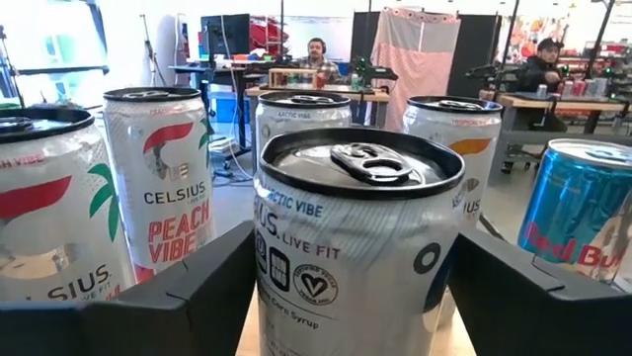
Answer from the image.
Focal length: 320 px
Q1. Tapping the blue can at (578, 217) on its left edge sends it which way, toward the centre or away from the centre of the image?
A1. away from the centre

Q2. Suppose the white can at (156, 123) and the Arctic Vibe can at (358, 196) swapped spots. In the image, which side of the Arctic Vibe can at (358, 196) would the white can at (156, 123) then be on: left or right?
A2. right

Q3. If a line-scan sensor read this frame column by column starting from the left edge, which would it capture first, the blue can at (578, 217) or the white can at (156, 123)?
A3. the white can

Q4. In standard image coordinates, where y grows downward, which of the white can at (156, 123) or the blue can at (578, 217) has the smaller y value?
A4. the white can

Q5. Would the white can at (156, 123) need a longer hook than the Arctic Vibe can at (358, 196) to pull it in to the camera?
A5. yes

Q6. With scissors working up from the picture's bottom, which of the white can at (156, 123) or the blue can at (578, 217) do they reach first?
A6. the blue can

